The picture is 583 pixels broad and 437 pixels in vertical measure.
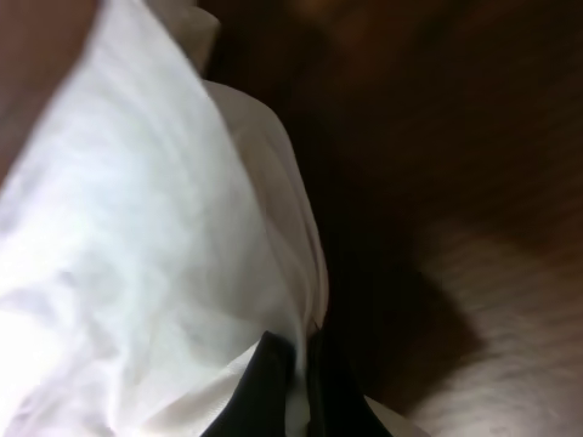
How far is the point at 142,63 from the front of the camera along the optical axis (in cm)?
13.1

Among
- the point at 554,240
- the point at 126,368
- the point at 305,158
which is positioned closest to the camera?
the point at 554,240

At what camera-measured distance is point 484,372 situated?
4.47 inches

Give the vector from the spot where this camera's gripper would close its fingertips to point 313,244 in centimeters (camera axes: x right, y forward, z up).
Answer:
(0.5, 2.5, 2.6)

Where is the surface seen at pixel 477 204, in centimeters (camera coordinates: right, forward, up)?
(5.1, 10.7, 0.4)

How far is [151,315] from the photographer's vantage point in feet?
0.493

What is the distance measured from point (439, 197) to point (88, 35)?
0.445 ft

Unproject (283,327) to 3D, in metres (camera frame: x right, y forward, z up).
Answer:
(-0.002, 0.105, -0.029)

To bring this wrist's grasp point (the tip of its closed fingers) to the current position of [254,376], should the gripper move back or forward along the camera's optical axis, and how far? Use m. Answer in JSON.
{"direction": "back", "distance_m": 0.026}

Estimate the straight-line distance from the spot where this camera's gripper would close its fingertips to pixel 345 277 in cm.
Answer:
3.6

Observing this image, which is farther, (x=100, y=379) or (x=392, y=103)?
(x=100, y=379)

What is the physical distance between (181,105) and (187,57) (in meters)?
0.015

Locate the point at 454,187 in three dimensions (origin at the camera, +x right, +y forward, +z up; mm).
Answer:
(45, 108, 9)

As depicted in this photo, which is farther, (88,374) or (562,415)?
(88,374)

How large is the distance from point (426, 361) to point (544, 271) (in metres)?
0.043

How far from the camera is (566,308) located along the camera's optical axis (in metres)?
0.103

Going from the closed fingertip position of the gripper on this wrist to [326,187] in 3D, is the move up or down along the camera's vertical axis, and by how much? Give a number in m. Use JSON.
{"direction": "up", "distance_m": 0.044}

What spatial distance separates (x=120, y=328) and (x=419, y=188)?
0.412ft

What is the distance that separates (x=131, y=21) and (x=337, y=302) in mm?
114

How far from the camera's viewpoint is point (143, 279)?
15.0 cm

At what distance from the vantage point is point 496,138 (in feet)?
0.336

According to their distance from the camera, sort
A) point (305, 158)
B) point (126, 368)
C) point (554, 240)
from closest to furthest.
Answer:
1. point (554, 240)
2. point (305, 158)
3. point (126, 368)

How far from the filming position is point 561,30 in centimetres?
9.3

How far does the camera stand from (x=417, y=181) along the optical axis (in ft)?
0.366

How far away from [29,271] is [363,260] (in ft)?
0.488

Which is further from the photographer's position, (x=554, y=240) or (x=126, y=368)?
(x=126, y=368)

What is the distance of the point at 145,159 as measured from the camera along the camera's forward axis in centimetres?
14.0
